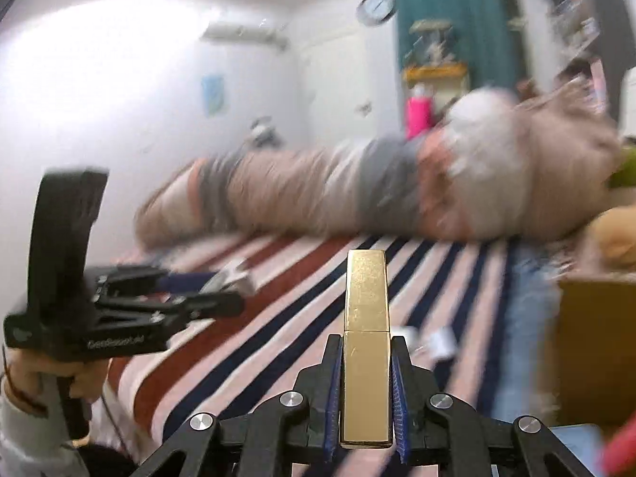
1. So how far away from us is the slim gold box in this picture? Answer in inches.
Approximately 4.3 in
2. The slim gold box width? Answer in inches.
Approximately 0.7 in
